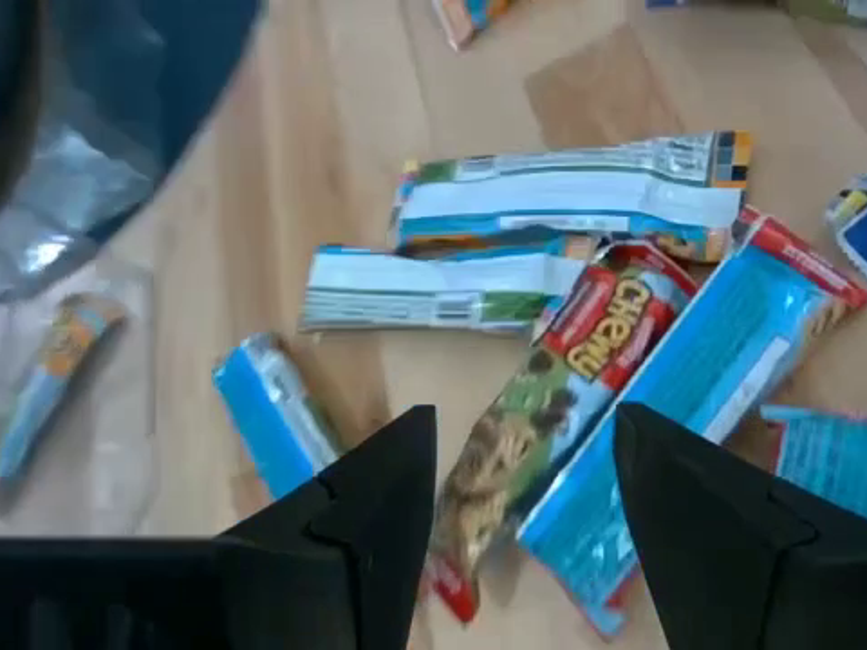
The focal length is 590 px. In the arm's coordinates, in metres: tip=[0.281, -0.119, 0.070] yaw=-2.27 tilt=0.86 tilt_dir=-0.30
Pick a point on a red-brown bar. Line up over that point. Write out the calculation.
Red-brown bar: at (553, 407)
Where the gripper would land: (605, 482)
Offset right in the image ≈ -0.014 m
Offset up in the image ≈ 0.024 m
Image right, in the arm's axes = (cos(yaw), sin(yaw)) = (cos(-2.27), sin(-2.27)) = (-0.644, -0.765)
Image up, in the arm's axes = (-sin(yaw), cos(yaw)) = (0.765, -0.644)
Move = offset right × image right + offset up × image up = -0.014 × (-0.644, -0.765) + 0.024 × (0.765, -0.644) = (0.027, -0.005) m
New position = tip + move = (0.281, -0.119) + (0.027, -0.005) = (0.308, -0.124) m
Distance to move = √(0.027² + (-0.005)²) = 0.027 m
Lined up before the move (within 0.02 m)? 0.027 ≥ 0.02, so no
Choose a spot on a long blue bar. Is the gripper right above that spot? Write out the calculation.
Long blue bar: at (705, 407)
Where the gripper would land: (605, 482)
Offset right in the image ≈ 0.028 m
Offset up in the image ≈ 0.017 m
Image right, in the arm's axes = (cos(yaw), sin(yaw)) = (cos(-2.27), sin(-2.27)) = (-0.644, -0.765)
Image up, in the arm's axes = (-sin(yaw), cos(yaw)) = (0.765, -0.644)
Move = offset right × image right + offset up × image up = 0.028 × (-0.644, -0.765) + 0.017 × (0.765, -0.644) = (-0.005, -0.032) m
New position = tip + move = (0.281, -0.119) + (-0.005, -0.032) = (0.276, -0.151) m
Distance to move = √((-0.005)² + (-0.032)²) = 0.032 m
Lined up (within 0.02 m)? 0.032 ≥ 0.02, so no
